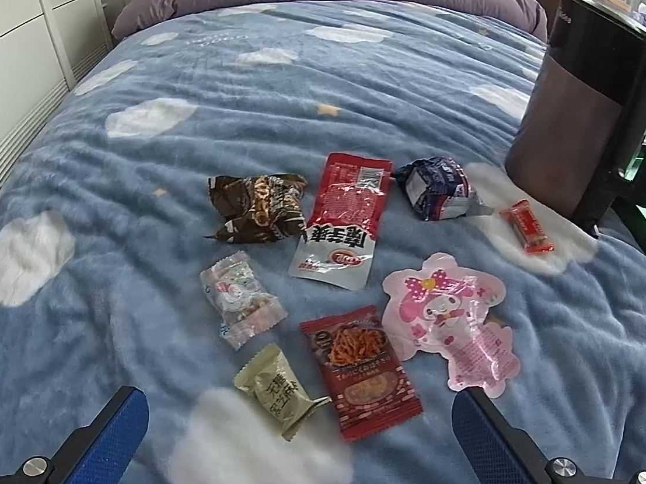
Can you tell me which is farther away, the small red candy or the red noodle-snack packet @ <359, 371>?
The small red candy.
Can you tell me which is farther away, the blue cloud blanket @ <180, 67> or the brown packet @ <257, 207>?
The blue cloud blanket.
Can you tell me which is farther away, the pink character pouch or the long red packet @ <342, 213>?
The long red packet.
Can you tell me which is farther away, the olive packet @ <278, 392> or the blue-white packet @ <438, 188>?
The blue-white packet.
